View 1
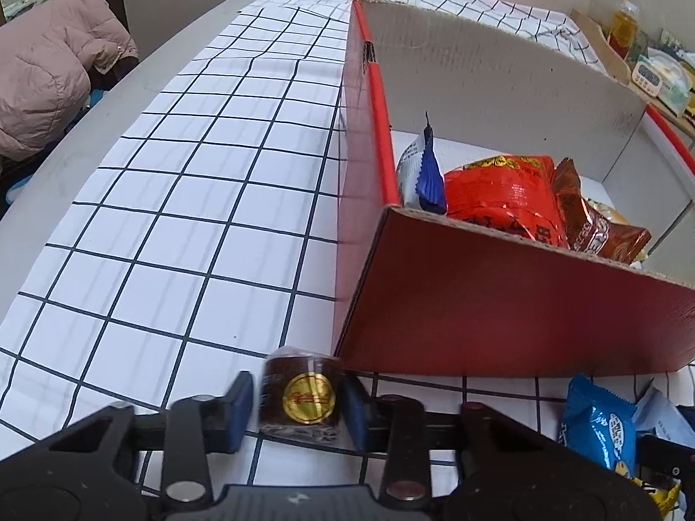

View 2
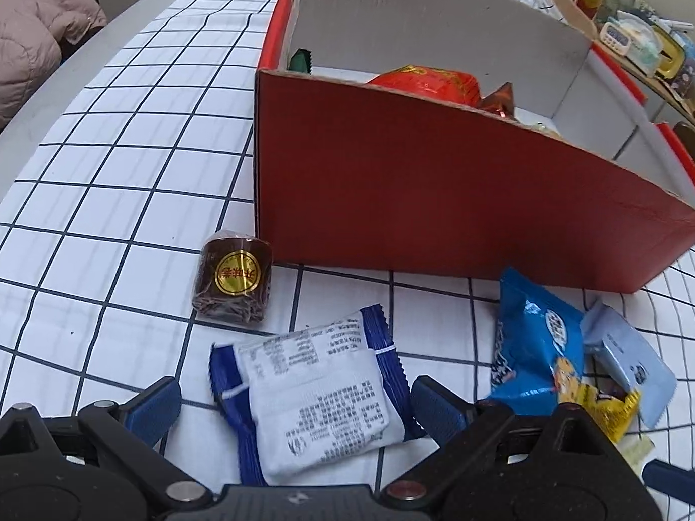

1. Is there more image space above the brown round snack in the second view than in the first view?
No
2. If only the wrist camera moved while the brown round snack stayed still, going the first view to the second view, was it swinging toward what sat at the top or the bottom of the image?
The bottom
